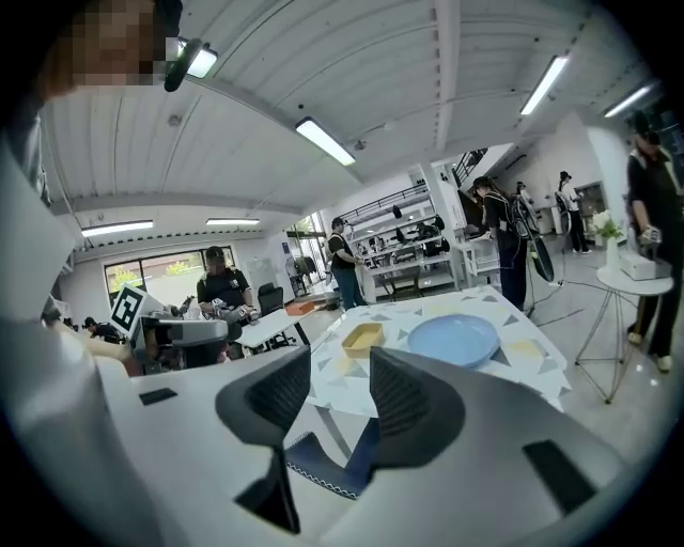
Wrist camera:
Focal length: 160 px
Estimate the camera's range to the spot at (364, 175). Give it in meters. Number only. 3.45
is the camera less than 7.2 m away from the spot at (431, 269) yep
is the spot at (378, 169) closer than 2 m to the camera nope
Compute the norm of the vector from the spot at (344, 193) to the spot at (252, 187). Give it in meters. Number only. 2.11
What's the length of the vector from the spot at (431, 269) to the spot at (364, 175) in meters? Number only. 2.76
